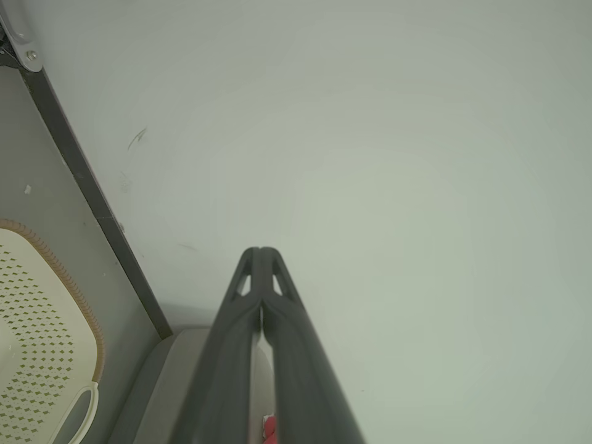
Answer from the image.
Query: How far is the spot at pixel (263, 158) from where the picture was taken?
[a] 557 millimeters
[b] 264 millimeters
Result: a
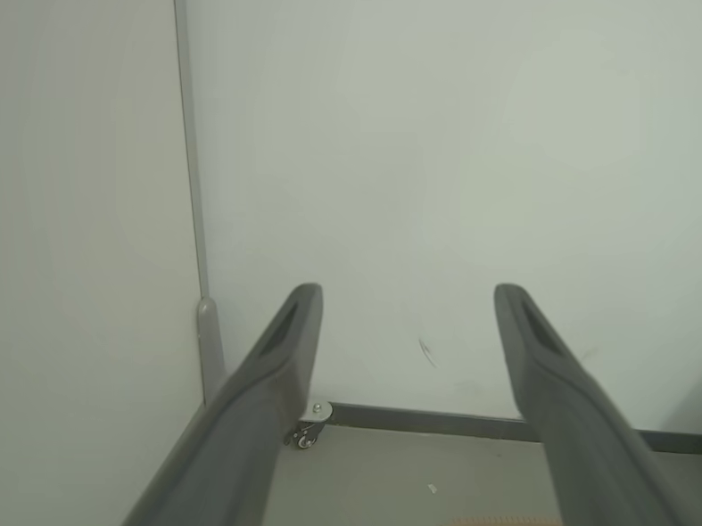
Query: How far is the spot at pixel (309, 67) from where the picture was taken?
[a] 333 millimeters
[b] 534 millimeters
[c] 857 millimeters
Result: b
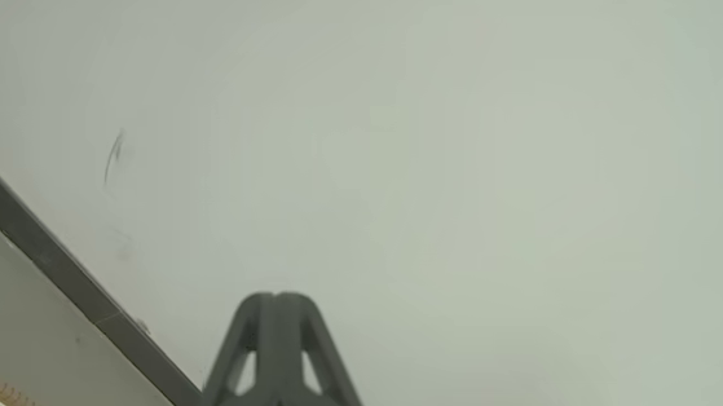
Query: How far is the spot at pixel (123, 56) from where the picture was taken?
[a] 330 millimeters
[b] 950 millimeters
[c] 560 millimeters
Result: c
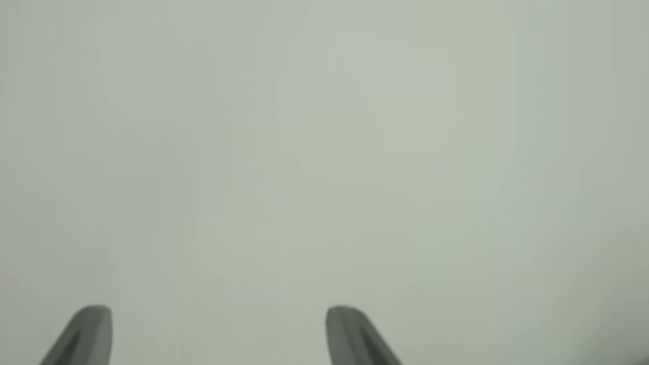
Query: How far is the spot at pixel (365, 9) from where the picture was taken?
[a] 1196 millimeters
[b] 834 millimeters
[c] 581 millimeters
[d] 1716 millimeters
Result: c
